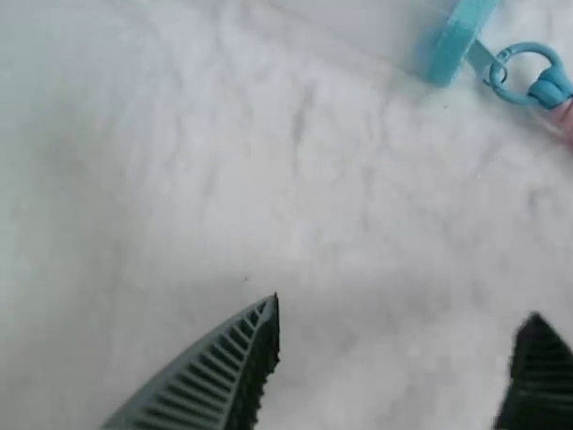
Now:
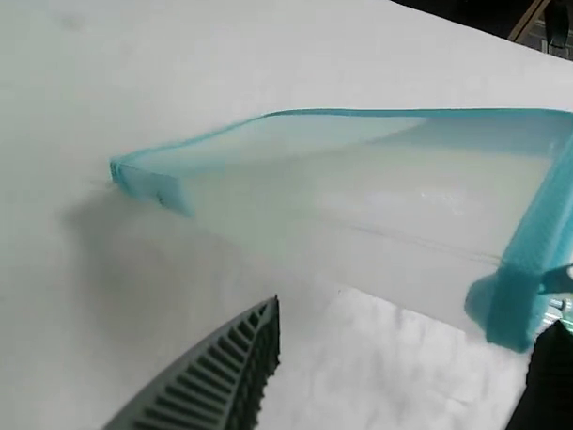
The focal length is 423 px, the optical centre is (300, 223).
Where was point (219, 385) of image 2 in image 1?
on the gripper
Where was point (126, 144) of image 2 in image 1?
out of view
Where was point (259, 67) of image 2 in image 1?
out of view
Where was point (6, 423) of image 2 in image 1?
out of view
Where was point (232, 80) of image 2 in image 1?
out of view
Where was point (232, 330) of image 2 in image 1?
on the gripper
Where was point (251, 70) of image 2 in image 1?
out of view
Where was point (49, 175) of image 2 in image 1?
out of view
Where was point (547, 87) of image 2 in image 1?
out of view
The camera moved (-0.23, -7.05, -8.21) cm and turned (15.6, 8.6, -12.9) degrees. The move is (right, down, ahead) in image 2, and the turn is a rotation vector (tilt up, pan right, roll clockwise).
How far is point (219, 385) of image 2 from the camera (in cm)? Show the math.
Same point in image 1: it moves with the camera, so can't triangulate
Estimated depth ≈ 9.4 cm
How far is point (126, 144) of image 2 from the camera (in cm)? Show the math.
Same point in image 1: out of view, so can't triangulate
Estimated depth ≈ 27.7 cm
